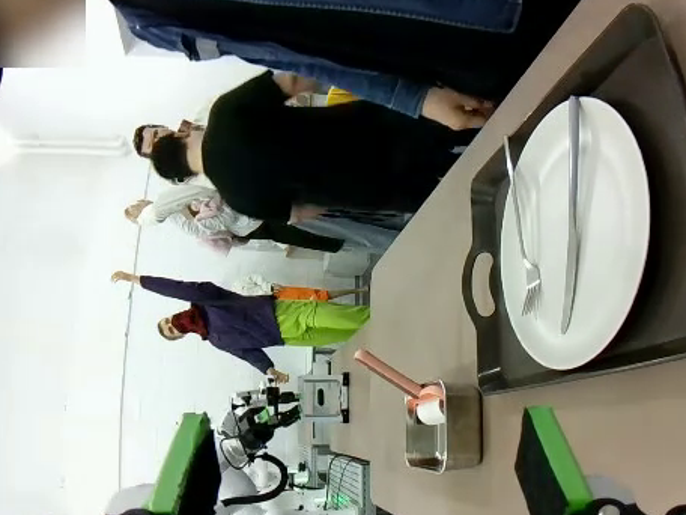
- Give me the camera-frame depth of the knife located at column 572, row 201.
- 47.9cm
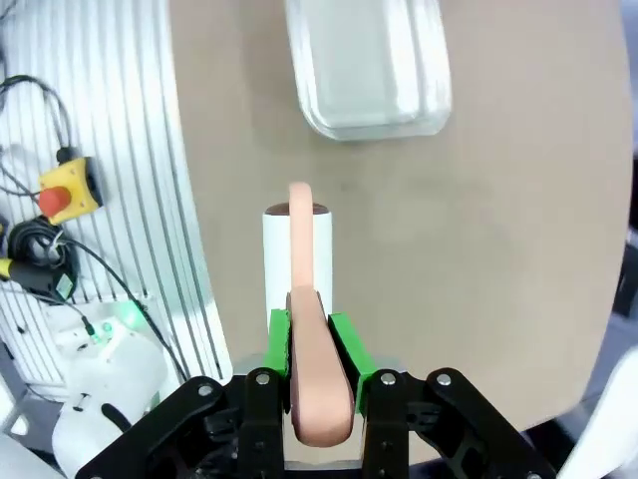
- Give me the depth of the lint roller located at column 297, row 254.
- 17.1cm
